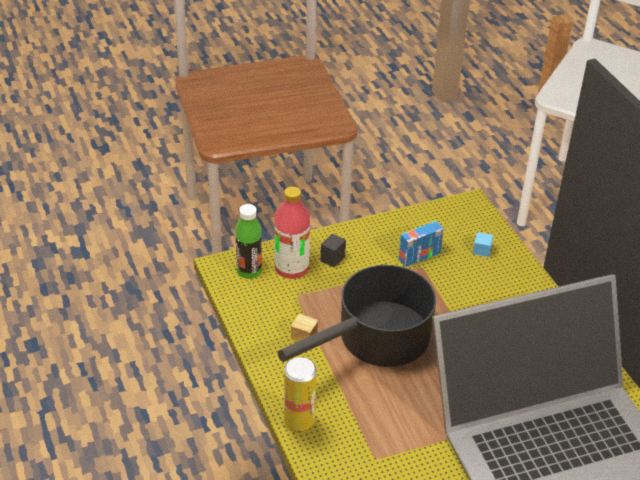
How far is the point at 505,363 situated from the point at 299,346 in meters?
0.349

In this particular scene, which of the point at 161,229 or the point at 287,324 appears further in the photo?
the point at 161,229

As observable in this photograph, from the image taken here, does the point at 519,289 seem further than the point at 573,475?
Yes

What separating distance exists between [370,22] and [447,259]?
2.330m

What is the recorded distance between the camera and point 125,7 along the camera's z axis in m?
4.445

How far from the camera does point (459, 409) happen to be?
1.905 m

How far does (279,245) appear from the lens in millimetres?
2152

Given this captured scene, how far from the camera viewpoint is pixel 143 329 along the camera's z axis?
124.03 inches

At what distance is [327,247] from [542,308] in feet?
1.550

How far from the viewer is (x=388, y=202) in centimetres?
358.9

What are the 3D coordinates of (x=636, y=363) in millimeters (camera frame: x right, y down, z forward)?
(672, 262, 2410)

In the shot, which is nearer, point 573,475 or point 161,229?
point 573,475

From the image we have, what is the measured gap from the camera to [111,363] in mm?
3053

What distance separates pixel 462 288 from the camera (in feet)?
7.182

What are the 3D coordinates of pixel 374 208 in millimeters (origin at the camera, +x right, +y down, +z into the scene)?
(171, -99, 3565)

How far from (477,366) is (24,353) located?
62.51 inches

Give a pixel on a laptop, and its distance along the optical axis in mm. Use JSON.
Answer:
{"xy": [539, 386], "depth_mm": 1942}

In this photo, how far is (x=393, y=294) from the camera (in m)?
2.136
